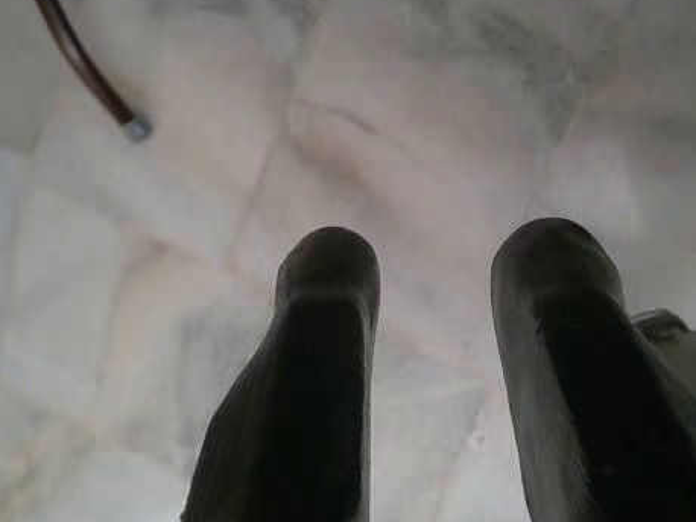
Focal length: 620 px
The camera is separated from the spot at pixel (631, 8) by 21.8 in.
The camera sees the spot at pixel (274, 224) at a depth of 26.0 in.
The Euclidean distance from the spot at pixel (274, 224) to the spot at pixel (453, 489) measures 12.9 in.
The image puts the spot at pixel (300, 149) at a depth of 25.4 in.
